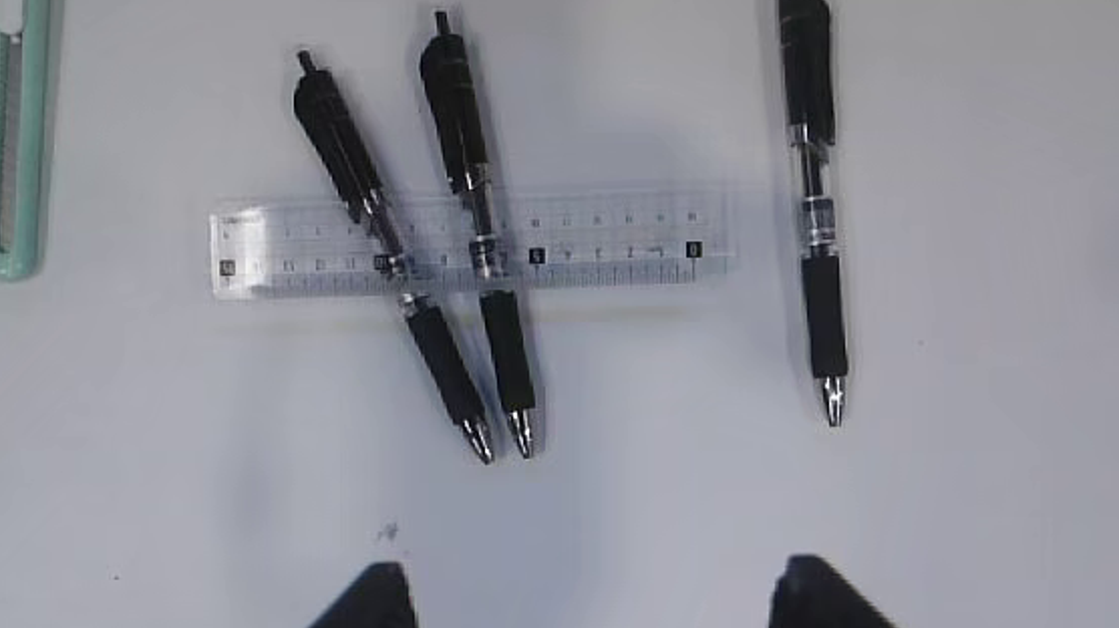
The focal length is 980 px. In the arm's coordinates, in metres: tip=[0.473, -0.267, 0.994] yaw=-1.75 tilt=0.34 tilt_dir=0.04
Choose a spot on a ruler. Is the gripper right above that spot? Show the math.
Ruler: at (651, 236)
Where the gripper would land: (620, 398)
Gap right in the picture ≈ 0.010 m
Gap up in the picture ≈ 0.053 m
Picture right, in the arm's axes = (cos(yaw), sin(yaw)) = (cos(-1.75), sin(-1.75)) = (-0.178, -0.984)
Picture up, in the arm's axes = (-sin(yaw), cos(yaw)) = (0.984, -0.178)
Move = gap right × picture right + gap up × picture up = 0.010 × (-0.178, -0.984) + 0.053 × (0.984, -0.178) = (0.050, -0.019) m
Target = tip + move = (0.473, -0.267) + (0.050, -0.019) = (0.523, -0.286) m
Length of the move = √(0.050² + (-0.019)²) = 0.053 m
Lined up (within 0.02 m)? 0.053 ≥ 0.02, so no
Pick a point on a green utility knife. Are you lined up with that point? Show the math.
Green utility knife: at (19, 208)
Where the gripper would land: (620, 398)
Gap right in the picture ≈ -0.199 m
Gap up in the picture ≈ 0.062 m
Picture right, in the arm's axes = (cos(yaw), sin(yaw)) = (cos(-1.75), sin(-1.75)) = (-0.178, -0.984)
Picture up, in the arm's axes = (-sin(yaw), cos(yaw)) = (0.984, -0.178)
Move = gap right × picture right + gap up × picture up = -0.199 × (-0.178, -0.984) + 0.062 × (0.984, -0.178) = (0.096, 0.185) m
Target = tip + move = (0.473, -0.267) + (0.096, 0.185) = (0.569, -0.082) m
Length of the move = √(0.096² + 0.185²) = 0.208 m
Lined up (within 0.02 m)? 0.208 ≥ 0.02, so no
